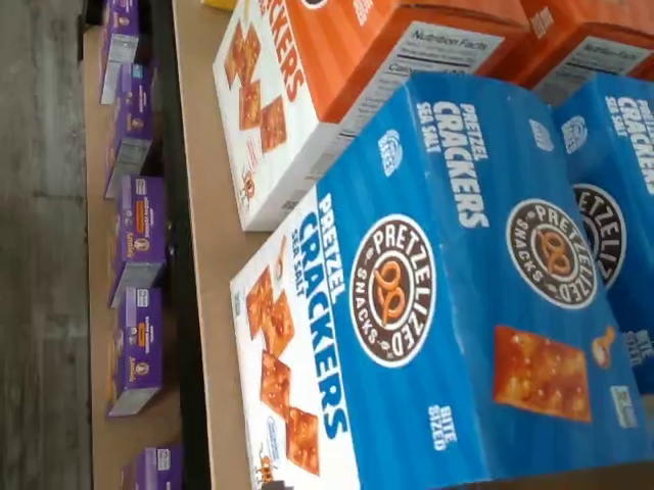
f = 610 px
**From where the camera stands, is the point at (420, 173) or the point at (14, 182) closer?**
point at (420, 173)

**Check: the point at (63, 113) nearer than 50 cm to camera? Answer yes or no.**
No

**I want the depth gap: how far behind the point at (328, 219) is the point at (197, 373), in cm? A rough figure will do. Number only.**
12

